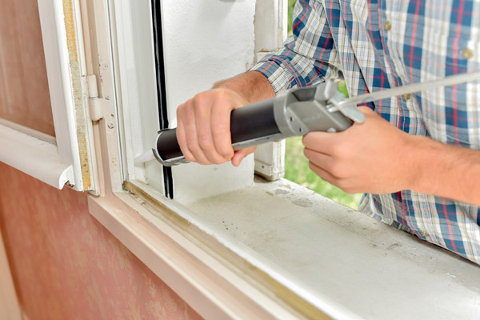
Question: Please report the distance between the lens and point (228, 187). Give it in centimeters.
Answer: 138.7

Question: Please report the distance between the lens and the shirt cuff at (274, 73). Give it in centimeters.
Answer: 126.3

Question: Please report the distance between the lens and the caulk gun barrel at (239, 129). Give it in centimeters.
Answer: 99.1

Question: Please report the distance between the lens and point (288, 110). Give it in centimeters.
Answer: 90.8

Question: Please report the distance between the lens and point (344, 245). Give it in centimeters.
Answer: 114.2

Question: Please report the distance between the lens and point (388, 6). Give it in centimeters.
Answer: 104.8

